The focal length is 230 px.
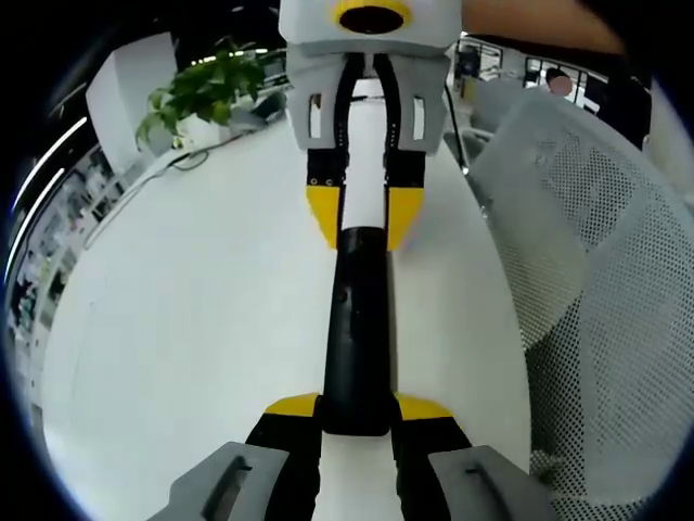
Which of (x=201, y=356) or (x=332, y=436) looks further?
(x=201, y=356)

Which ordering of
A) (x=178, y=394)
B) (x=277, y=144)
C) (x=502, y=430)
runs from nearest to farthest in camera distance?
(x=502, y=430) < (x=178, y=394) < (x=277, y=144)

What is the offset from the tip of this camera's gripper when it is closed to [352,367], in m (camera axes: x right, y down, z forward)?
(-0.001, 0.001, 0.002)

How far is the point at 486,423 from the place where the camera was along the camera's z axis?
0.350 feet

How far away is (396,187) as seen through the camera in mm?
130

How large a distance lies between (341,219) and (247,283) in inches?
4.07

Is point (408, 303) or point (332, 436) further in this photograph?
point (408, 303)

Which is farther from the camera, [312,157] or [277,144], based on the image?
[277,144]

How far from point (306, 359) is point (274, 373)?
25mm

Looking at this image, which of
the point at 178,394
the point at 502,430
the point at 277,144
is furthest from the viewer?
the point at 277,144

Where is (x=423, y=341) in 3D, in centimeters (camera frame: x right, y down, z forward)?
(4.3, 4.2, 14.4)

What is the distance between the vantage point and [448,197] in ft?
0.747

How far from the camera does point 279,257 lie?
0.198 m

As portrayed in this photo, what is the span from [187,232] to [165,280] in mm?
79

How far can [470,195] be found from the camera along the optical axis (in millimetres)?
227

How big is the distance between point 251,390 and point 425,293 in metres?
0.144

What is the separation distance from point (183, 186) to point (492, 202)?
1.762ft

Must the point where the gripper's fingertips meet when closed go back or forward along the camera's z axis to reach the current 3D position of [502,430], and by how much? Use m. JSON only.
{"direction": "back", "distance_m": 0.023}

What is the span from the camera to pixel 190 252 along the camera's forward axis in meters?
0.219

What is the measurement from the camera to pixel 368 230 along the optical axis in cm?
17.9

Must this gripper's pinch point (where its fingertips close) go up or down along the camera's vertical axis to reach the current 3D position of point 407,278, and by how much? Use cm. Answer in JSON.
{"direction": "up", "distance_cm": 5.0}

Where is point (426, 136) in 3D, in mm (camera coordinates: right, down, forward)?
(39, -82, 111)

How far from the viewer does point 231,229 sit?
0.759 ft

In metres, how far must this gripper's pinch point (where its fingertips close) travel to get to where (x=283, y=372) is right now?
0.053

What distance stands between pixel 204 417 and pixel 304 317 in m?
0.116

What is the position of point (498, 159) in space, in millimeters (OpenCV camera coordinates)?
(159, -135, 201)

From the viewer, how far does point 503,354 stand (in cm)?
13.0
